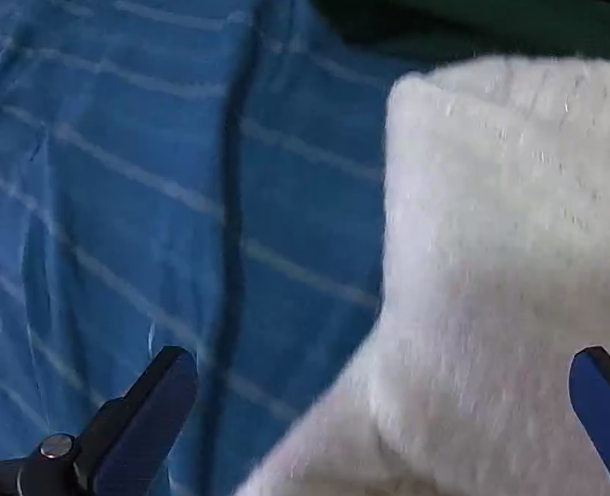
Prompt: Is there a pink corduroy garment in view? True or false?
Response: False

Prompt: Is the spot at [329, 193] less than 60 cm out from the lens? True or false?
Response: True

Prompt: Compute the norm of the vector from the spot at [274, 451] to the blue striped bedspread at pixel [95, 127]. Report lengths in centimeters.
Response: 27.3 cm

